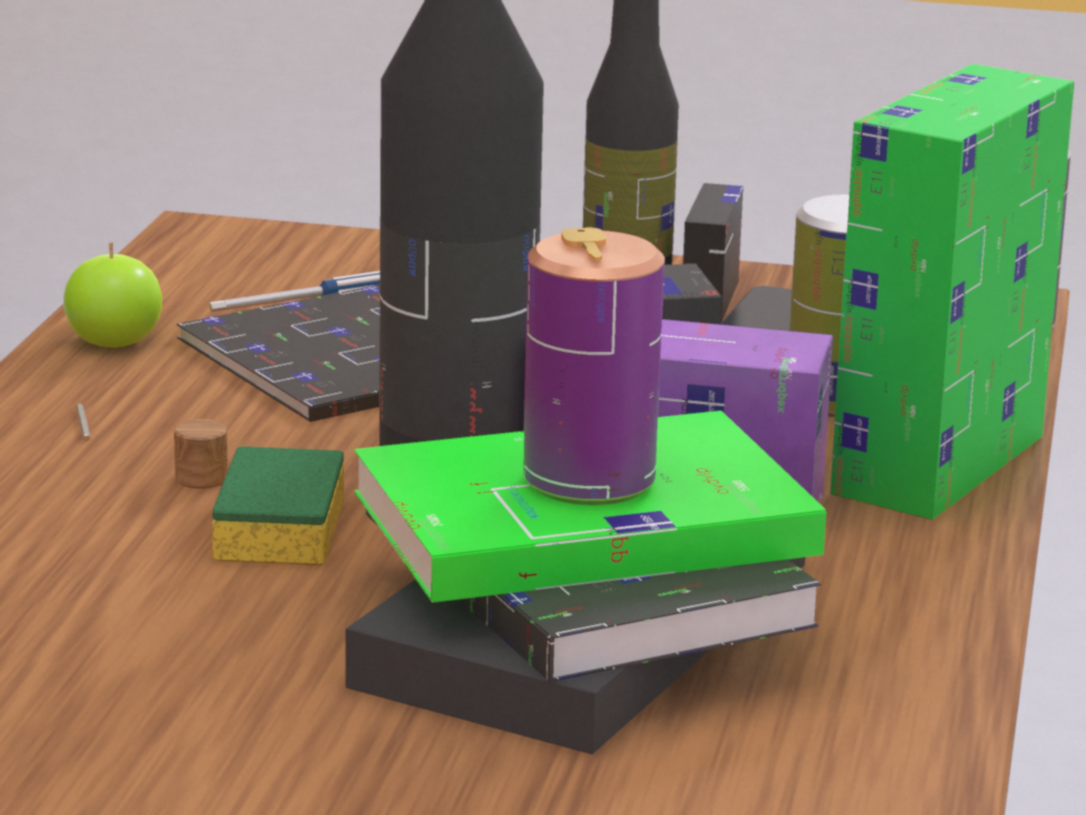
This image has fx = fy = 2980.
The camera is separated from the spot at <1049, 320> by 174 centimeters.
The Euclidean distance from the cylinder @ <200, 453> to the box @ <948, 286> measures 42 centimeters.
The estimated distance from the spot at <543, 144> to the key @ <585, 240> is 379 centimeters.
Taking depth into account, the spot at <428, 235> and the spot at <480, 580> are 26 centimeters apart.
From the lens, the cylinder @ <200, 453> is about 166 centimeters away.
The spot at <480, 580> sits 141 centimeters from the camera.
